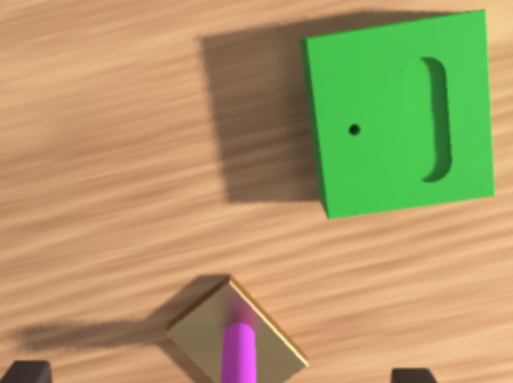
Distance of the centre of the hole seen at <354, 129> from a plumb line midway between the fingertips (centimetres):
6.8 centimetres
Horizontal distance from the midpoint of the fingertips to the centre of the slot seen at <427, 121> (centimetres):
10.4 centimetres
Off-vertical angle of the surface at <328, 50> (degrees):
90 degrees
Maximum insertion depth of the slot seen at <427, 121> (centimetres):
0.4 centimetres
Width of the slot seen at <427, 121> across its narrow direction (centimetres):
2.1 centimetres
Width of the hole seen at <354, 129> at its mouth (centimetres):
0.6 centimetres
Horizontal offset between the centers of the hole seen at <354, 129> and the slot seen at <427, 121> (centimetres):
3.7 centimetres
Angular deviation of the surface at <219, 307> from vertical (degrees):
90 degrees
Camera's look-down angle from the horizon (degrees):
73 degrees
